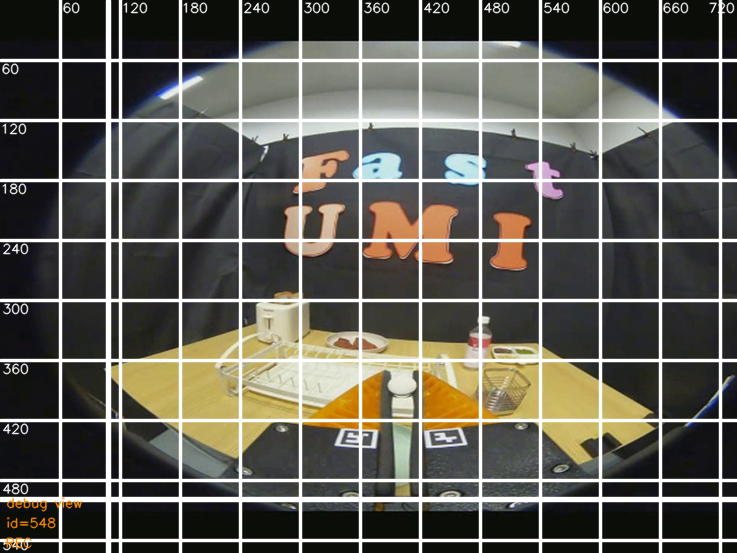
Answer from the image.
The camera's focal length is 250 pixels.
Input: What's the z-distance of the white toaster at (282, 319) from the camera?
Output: 27.5 inches
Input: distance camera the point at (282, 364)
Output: 22.5 inches
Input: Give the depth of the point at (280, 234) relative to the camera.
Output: 40.4 inches
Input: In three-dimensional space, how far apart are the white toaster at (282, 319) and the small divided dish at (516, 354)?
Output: 28.3 inches
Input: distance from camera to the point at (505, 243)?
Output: 32.5 inches
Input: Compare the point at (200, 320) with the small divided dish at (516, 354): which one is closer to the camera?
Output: the small divided dish at (516, 354)
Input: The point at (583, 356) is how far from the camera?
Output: 28.0 inches
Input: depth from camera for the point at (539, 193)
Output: 31.3 inches
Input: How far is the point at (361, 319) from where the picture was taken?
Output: 36.6 inches
